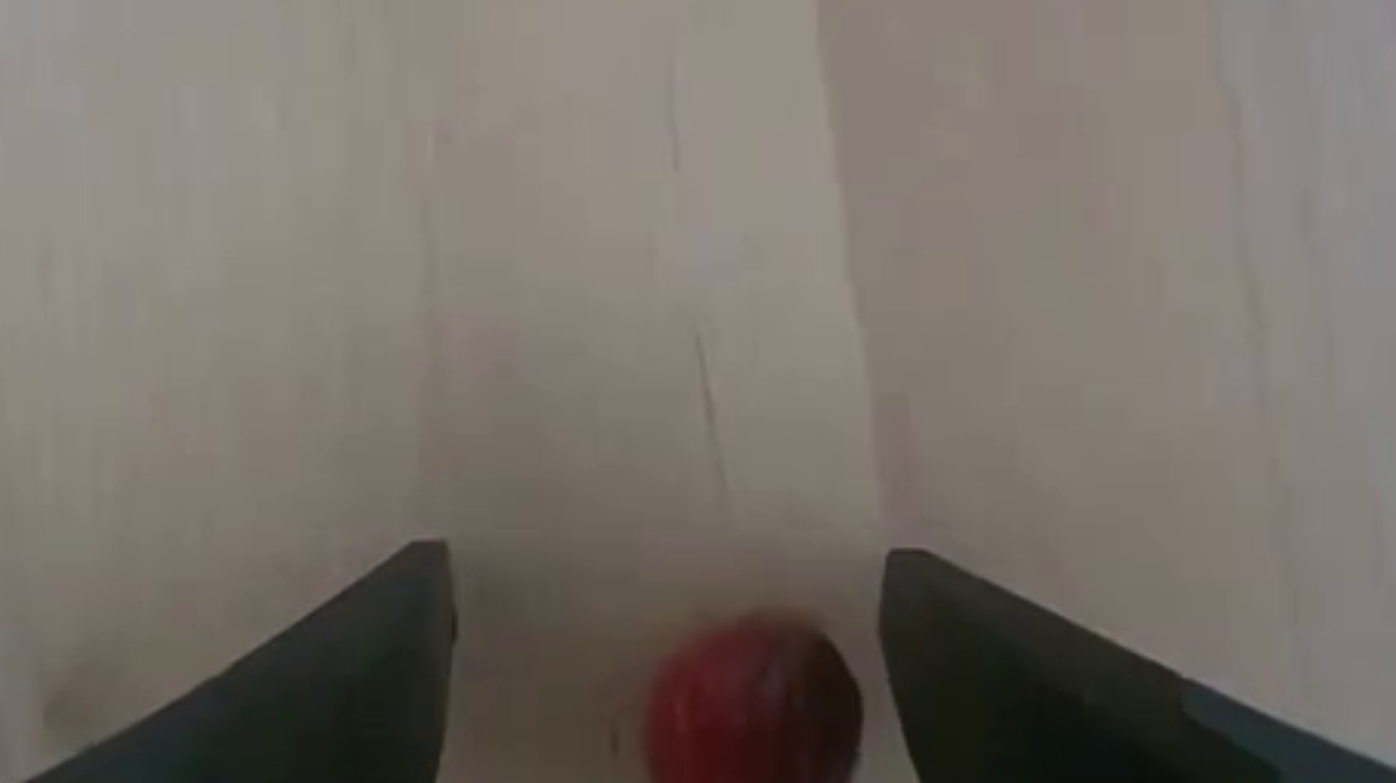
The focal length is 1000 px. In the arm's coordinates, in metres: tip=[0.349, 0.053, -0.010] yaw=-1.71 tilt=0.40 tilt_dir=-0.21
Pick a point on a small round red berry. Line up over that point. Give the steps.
Small round red berry: pixel (753, 722)
Where the gripper would land: (681, 605)
Gap right in the picture ≈ 0.007 m
Gap up in the picture ≈ -0.011 m
Picture right, in the arm's axes = (cos(yaw), sin(yaw)) = (cos(-1.71), sin(-1.71)) = (-0.139, -0.990)
Picture up, in the arm's axes = (-sin(yaw), cos(yaw)) = (0.990, -0.139)
Move = gap right × picture right + gap up × picture up = 0.007 × (-0.139, -0.990) + (-0.011) × (0.990, -0.139) = (-0.012, -0.005) m
New position = tip + move = (0.349, 0.053) + (-0.012, -0.005) = (0.337, 0.048) m
Distance to move = √((-0.012)² + (-0.005)²) = 0.013 m
Lined up before moving (within 0.02 m)? 0.013 < 0.02, so yes
